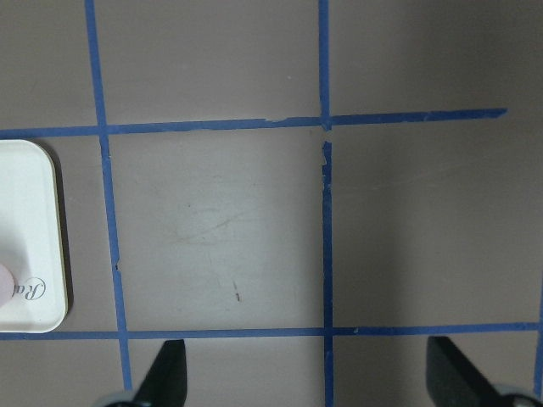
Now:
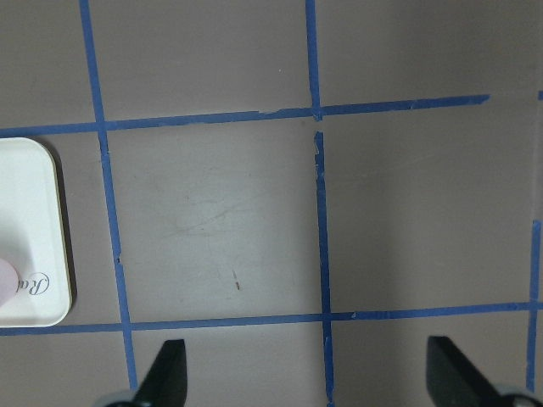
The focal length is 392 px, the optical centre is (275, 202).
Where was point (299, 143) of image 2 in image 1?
[305, 153]
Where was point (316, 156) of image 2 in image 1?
[323, 167]
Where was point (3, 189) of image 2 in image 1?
[1, 191]
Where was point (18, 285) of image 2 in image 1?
[13, 289]
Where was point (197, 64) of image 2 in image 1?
[202, 68]
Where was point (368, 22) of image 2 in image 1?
[382, 30]
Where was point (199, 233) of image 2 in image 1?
[200, 242]
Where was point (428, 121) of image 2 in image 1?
[441, 134]
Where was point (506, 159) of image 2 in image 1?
[520, 176]
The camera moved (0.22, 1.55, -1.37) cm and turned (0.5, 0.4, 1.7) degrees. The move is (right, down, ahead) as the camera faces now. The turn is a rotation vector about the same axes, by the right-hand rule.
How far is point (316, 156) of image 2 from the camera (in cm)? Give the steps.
Same point in image 1: (323, 167)
Lens distortion: small
Without the rotation = (323, 167) rotated by (-0.5, -0.4, -1.7) degrees = (319, 169)
Disparity in y = 169 - 156 = 13 px
Pixels from centre = 169 - 202 = -33 px
Depth = (focal length * move down - pixels from centre * move ahead) / disparity = (392 * 1.55 - (-33) * (-1.37)) / 13 = (607.6 - 45.21) / 13 = 562.39 / 13 = 43.3 cm
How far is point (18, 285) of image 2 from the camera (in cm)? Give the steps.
Same point in image 1: (13, 289)
Lens distortion: small
Without the rotation = (13, 289) rotated by (-0.5, -0.4, -1.7) degrees = (11, 301)
Disparity in y = 301 - 285 = 16 px
Pixels from centre = 301 - 202 = 99 px
Depth = (focal length * move down - pixels from centre * move ahead) / disparity = (392 * 1.55 - 99 * (-1.37)) / 16 = (607.6 - (-135.63)) / 16 = 743.23 / 16 = 46.5 cm
